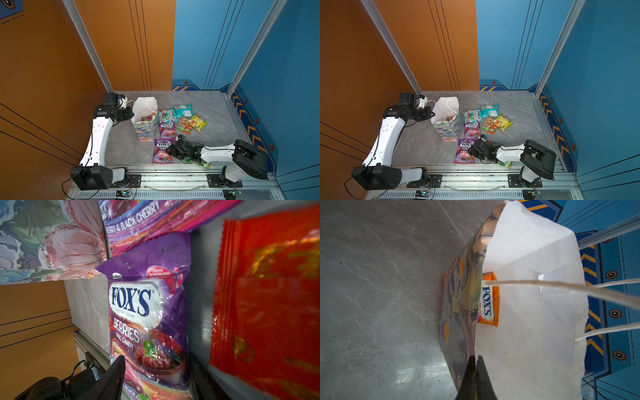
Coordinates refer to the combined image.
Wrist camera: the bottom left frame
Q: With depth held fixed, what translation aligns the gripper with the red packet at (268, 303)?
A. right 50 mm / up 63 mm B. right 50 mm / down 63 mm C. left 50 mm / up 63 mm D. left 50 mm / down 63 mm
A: A.
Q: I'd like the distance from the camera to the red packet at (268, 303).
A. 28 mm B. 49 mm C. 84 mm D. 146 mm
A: B.
